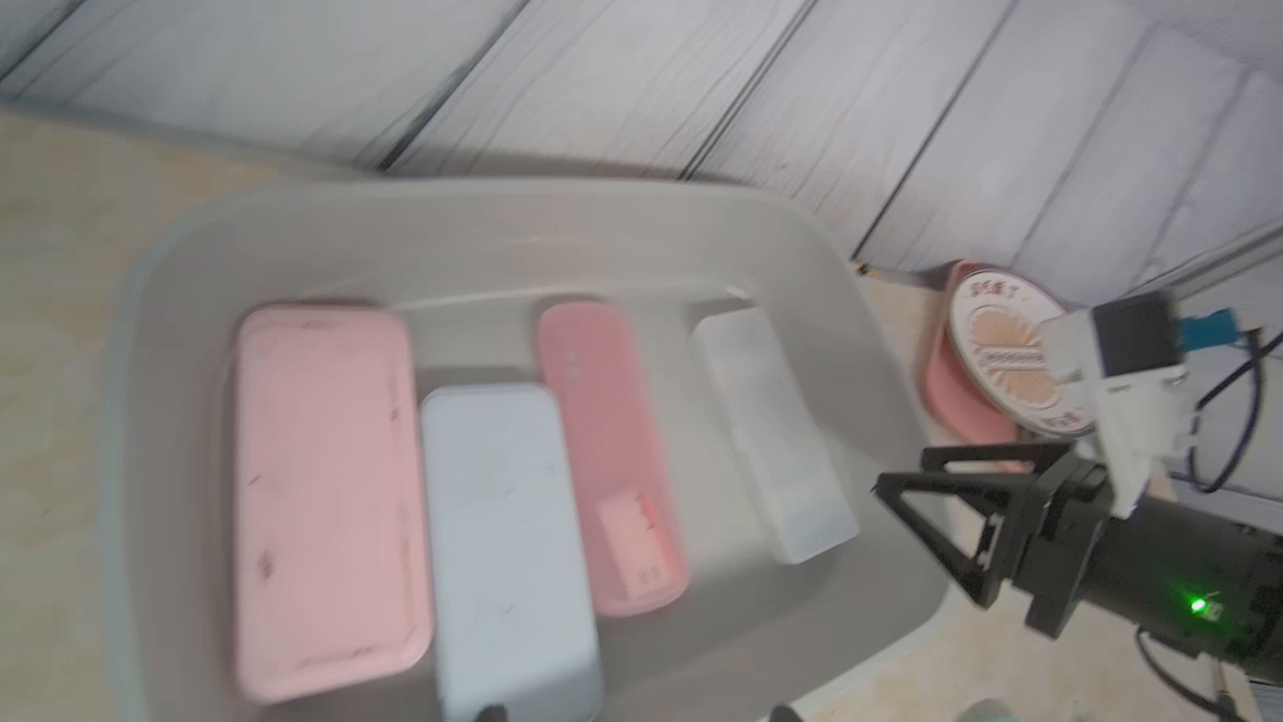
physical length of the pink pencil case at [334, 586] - 206 mm.
